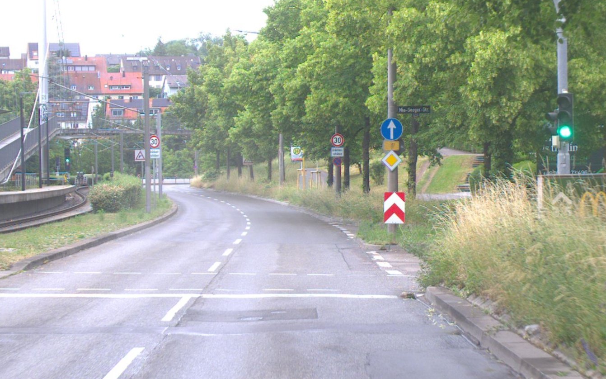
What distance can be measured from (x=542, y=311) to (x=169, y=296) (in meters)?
9.03

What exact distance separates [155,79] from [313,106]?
7797 millimetres

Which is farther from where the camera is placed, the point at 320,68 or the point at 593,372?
the point at 320,68

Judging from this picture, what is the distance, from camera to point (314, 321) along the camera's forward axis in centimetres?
1824

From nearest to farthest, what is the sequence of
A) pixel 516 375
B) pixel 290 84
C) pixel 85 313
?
pixel 516 375 → pixel 85 313 → pixel 290 84

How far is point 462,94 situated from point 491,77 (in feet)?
18.2

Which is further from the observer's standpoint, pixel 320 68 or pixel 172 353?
pixel 320 68

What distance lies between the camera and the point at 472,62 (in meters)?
37.1

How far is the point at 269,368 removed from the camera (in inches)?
527

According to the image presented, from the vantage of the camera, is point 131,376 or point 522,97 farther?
point 522,97

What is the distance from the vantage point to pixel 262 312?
2000 centimetres

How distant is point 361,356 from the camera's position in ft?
47.3

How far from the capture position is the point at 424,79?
37.7 metres

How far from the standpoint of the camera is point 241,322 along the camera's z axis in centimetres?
1871

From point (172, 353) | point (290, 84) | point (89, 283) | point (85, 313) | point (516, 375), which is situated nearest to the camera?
point (516, 375)

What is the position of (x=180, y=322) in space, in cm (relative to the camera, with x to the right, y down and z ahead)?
(-144, 155, 1816)

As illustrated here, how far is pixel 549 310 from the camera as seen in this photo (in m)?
12.4

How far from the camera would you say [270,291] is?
23611 millimetres

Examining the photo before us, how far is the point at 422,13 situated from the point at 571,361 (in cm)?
2613

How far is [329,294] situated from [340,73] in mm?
36016

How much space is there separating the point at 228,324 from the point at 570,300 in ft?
24.3

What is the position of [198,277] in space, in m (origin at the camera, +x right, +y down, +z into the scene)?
(-1.84, 1.53, 27.15)

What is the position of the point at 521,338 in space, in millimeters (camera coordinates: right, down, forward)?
(2073, 1400, 14689)
